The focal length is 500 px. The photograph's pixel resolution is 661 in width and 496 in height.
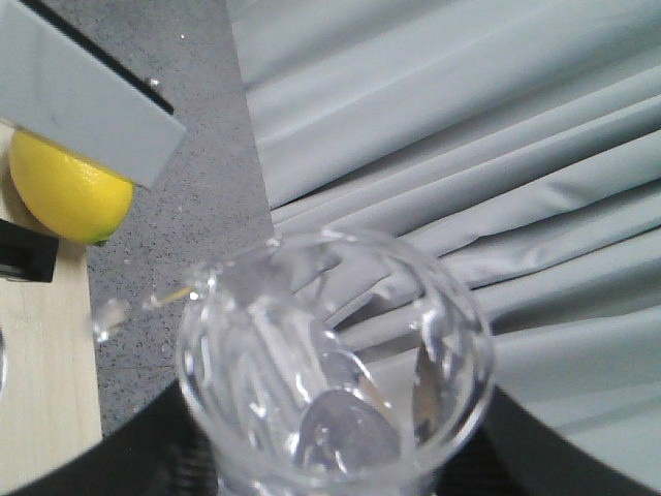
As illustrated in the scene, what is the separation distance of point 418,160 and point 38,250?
500mm

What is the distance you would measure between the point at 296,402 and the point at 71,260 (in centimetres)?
27.9

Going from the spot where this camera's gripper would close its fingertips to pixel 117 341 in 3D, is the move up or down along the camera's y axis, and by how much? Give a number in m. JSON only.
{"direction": "down", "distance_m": 0.044}

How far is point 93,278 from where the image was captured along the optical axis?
36.7 cm

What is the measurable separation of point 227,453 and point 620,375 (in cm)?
54.1

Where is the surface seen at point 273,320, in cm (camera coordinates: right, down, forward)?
(-1.3, 1.8, 10.7)

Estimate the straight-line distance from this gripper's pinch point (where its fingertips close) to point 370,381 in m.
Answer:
0.008

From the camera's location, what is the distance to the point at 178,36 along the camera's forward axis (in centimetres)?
60.5

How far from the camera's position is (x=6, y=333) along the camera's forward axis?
0.28 metres

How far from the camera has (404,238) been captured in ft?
1.99

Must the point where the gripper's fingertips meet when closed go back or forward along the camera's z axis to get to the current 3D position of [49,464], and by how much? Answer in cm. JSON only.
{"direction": "forward", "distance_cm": 15.8}

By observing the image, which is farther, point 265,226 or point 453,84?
point 265,226

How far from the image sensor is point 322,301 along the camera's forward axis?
11.5cm

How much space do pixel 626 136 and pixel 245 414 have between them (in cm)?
55.4

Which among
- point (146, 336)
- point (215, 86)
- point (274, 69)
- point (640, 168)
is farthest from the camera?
point (274, 69)

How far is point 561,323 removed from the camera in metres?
0.53

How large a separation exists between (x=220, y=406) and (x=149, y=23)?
559 millimetres

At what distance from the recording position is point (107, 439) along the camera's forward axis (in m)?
0.07

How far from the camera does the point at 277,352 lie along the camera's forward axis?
0.357 feet

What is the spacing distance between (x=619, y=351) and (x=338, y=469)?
493 millimetres

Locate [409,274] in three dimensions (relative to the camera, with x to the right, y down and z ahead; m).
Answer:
(0.020, 0.010, 0.134)

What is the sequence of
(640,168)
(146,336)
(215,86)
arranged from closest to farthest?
1. (146,336)
2. (640,168)
3. (215,86)

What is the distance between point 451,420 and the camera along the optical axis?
0.301ft

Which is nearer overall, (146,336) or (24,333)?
(24,333)

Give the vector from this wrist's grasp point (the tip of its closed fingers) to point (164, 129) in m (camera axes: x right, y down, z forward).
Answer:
(-0.041, -0.057, 0.004)

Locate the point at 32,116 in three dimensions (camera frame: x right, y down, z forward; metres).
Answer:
(-0.061, -0.024, 0.103)

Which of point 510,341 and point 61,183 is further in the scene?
point 510,341
